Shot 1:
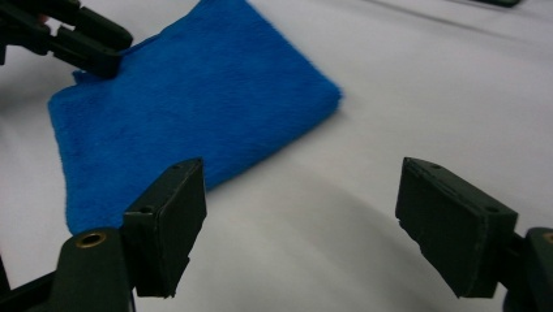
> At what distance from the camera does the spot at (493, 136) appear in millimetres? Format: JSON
{"value_mm": 135}
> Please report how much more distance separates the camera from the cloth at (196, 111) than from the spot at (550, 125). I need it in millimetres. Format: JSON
{"value_mm": 60}
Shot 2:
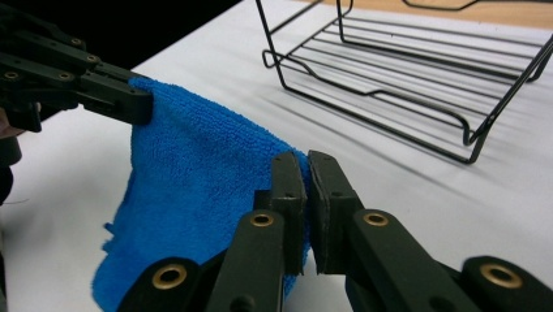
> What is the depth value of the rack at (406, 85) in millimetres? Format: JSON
{"value_mm": 273}
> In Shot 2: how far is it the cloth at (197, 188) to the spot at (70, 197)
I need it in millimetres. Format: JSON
{"value_mm": 214}
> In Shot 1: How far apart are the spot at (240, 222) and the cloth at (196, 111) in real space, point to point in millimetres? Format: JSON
{"value_mm": 87}
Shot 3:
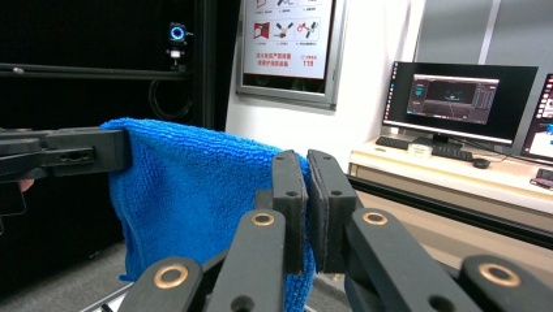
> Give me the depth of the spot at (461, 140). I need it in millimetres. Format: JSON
{"value_mm": 1533}
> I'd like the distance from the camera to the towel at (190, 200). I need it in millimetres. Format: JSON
{"value_mm": 173}
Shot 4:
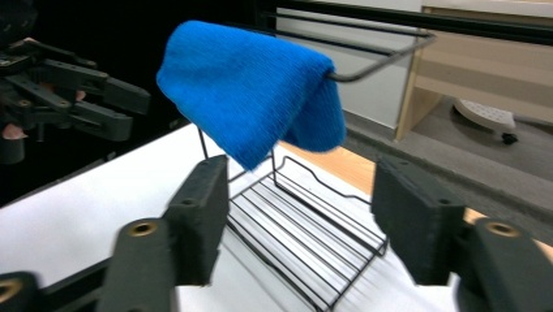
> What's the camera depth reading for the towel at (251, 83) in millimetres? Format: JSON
{"value_mm": 167}
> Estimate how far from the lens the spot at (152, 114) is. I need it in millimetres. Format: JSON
{"value_mm": 1553}
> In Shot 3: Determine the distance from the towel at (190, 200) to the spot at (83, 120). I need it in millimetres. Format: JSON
{"value_mm": 1250}
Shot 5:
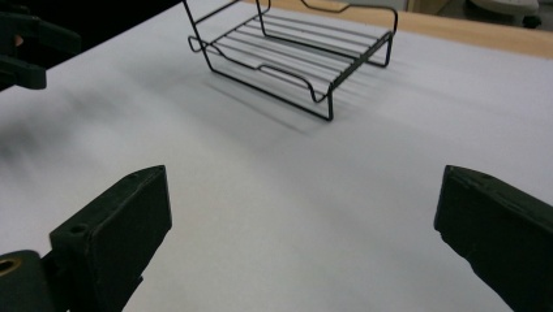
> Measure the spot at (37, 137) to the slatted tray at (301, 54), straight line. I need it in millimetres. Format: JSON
{"value_mm": 351}
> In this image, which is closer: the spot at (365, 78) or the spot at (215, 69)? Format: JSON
{"value": "spot at (365, 78)"}
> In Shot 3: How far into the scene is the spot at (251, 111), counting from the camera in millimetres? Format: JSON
{"value_mm": 1630}
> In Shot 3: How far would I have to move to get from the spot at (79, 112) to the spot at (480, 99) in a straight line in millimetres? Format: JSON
{"value_mm": 1787}
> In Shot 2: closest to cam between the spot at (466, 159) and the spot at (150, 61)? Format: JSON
{"value": "spot at (466, 159)"}
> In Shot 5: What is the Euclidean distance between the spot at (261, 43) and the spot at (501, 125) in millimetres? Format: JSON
{"value_mm": 307}
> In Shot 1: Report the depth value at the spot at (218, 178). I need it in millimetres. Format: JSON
{"value_mm": 159}
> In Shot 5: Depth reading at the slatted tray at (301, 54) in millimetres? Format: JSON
{"value_mm": 372}
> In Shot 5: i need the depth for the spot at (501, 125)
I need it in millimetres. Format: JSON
{"value_mm": 239}
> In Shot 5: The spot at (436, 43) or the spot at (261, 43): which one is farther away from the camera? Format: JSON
{"value": "spot at (261, 43)"}
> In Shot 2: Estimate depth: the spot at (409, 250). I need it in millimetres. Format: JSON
{"value_mm": 57}
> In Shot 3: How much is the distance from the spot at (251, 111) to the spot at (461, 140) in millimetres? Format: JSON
{"value_mm": 1167}
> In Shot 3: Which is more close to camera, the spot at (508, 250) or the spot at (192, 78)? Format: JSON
{"value": "spot at (508, 250)"}
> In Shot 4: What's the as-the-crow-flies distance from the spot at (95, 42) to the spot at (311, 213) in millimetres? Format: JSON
{"value_mm": 1223}
